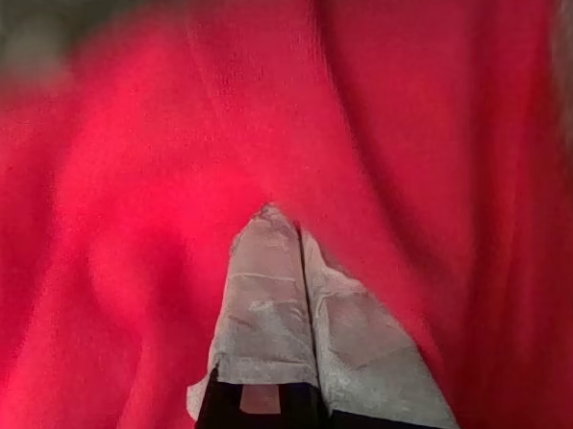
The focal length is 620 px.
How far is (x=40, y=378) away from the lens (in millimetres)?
118

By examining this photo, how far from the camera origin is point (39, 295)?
0.401 ft

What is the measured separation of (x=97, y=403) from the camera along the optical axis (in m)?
0.118

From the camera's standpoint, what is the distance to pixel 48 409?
11.7 cm

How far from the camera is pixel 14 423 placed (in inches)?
4.62

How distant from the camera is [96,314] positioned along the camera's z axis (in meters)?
0.121

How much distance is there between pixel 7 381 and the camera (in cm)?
11.9
